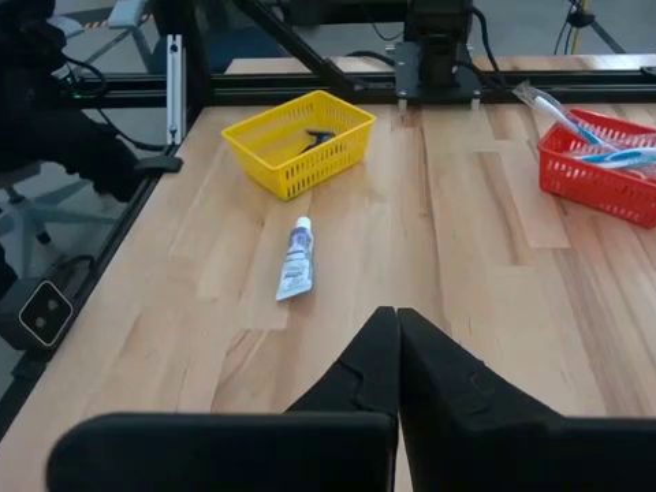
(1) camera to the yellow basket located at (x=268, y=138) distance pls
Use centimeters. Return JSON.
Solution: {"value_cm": 55.8}
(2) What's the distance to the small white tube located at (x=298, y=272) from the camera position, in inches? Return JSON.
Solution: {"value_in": 16.0}
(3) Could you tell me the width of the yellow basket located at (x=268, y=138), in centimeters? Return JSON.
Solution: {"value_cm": 15.8}
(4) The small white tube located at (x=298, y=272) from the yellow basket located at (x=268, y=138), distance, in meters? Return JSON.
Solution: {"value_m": 0.228}
